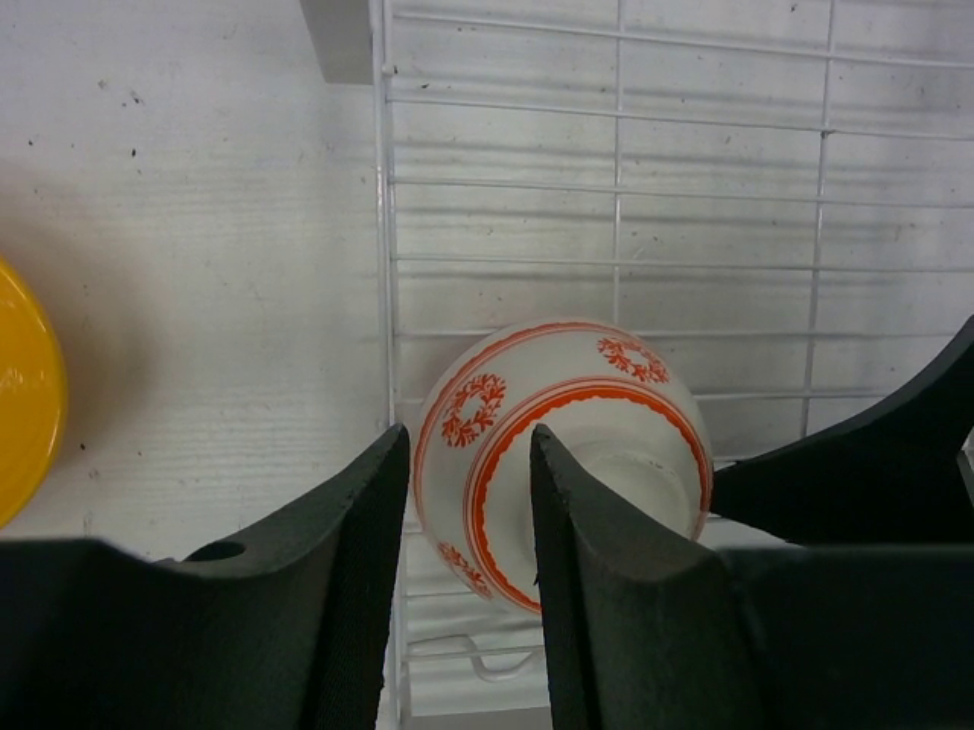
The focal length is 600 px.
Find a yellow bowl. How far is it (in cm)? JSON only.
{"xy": [32, 364], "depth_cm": 21.6}
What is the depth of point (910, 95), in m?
0.277
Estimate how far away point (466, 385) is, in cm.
18.1
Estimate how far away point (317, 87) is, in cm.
23.7
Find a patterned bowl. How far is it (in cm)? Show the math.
Position in the image: (580, 376)
Edge pixels: (421, 519), (686, 391)
Span in the image = √((686 - 421)² + (519 - 391)²) = 294 px
Physical span ≈ 9.0 cm
Distance from the camera = focal length · physical span / span in the image = 600 · 9.0 / 294 = 18.4 cm
